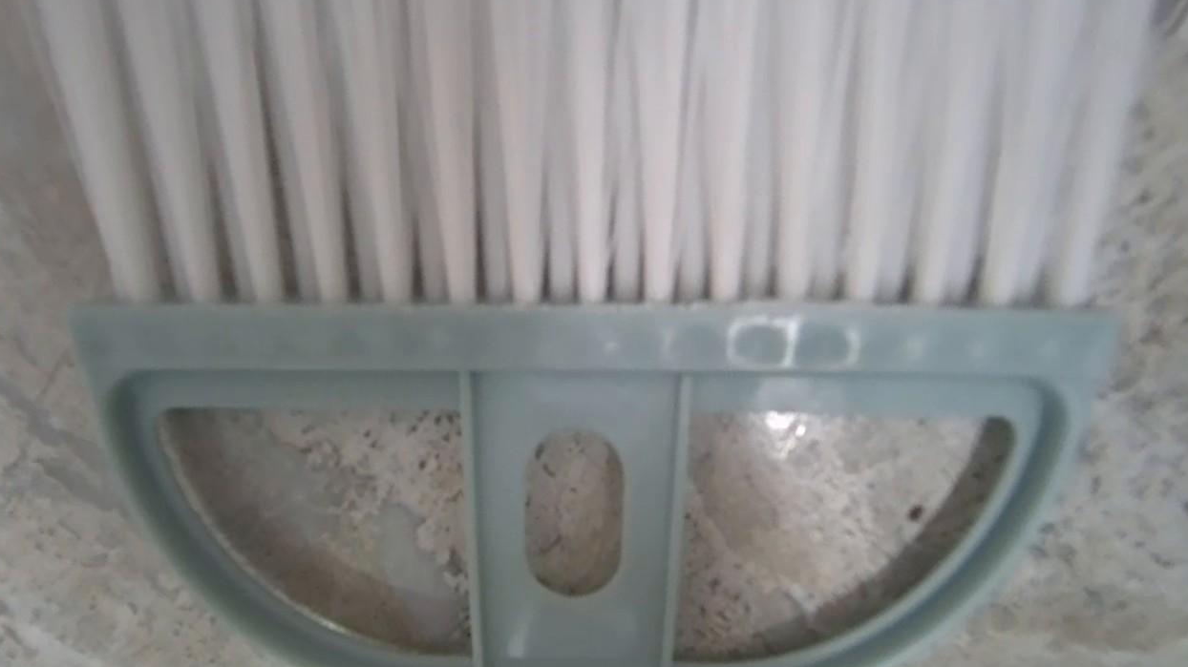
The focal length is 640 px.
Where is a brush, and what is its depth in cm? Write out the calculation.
Location: (608, 122)
Opposite edges: (90, 381), (1101, 373)
Size in the image = sqrt((1101 - 90)^2 + (381 - 373)^2) = 1011 px
Actual size: about 11.3 cm
Distance from the camera = focal length * actual size / size in the image = 640 * 11.3 / 1011 = 7.2 cm
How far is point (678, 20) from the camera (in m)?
0.063
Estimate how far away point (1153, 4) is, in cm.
6.2
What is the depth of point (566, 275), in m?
0.070
